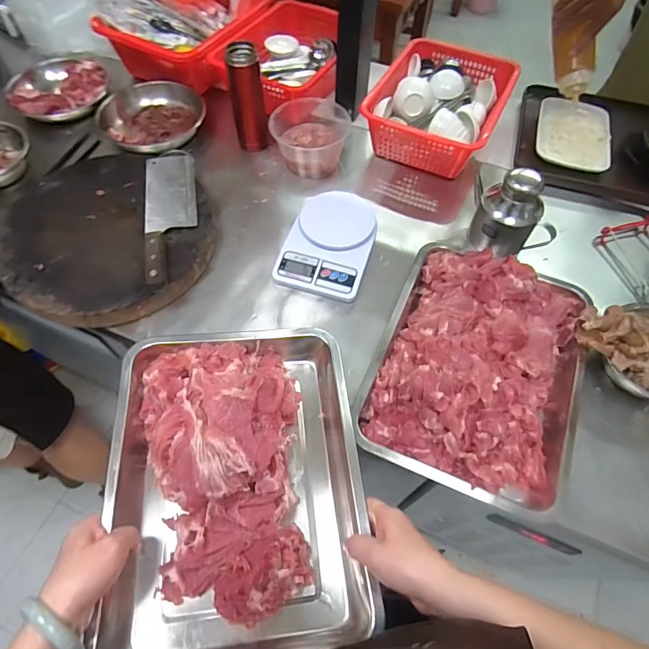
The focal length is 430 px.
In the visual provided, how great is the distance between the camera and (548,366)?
0.589m

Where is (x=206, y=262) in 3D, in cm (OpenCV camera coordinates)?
(-18.8, -9.9, 68.3)

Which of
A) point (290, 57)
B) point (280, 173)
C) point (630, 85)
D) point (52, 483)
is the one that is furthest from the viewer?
point (52, 483)

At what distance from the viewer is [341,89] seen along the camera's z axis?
0.807 meters

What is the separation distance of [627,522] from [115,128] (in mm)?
1027

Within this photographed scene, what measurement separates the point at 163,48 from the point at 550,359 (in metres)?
0.861

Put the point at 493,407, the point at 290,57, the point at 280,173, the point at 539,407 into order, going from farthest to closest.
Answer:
the point at 290,57
the point at 280,173
the point at 539,407
the point at 493,407

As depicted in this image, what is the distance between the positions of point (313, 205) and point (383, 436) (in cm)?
38.3

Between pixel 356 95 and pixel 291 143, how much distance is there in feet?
0.577

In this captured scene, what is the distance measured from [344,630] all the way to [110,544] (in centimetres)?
23.1

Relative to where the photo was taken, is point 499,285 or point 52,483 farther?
point 52,483

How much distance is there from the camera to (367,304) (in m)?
0.652

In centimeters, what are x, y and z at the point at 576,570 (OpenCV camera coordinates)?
(65.3, 63.8, 111.7)

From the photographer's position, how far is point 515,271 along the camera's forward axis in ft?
1.954

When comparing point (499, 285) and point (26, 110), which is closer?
point (499, 285)

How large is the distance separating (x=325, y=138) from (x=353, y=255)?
0.262 meters

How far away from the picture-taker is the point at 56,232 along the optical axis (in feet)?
2.171

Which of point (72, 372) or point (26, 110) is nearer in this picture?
point (26, 110)

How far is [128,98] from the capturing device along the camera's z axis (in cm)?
82.4

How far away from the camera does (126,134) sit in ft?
2.717

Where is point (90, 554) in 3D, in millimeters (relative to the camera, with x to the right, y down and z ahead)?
(-203, 200, 374)

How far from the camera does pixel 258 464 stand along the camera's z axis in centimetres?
46.5

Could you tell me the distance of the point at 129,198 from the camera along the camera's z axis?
2.304 feet
